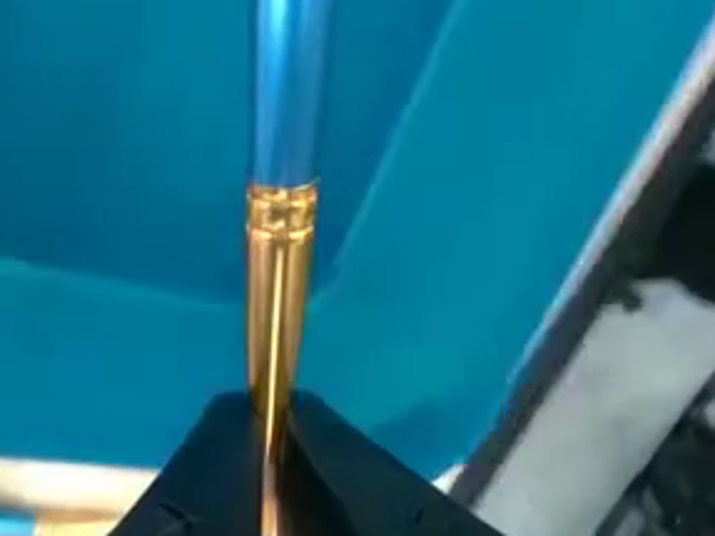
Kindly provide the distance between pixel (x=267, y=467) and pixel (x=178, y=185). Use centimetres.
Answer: 12.5 centimetres
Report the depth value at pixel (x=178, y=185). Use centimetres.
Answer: 20.2 centimetres
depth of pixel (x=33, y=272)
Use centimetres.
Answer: 19.1 centimetres
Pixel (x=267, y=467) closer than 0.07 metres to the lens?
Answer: No
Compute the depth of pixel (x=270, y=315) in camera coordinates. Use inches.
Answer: 3.7 inches
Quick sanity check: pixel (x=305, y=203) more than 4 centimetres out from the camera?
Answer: Yes
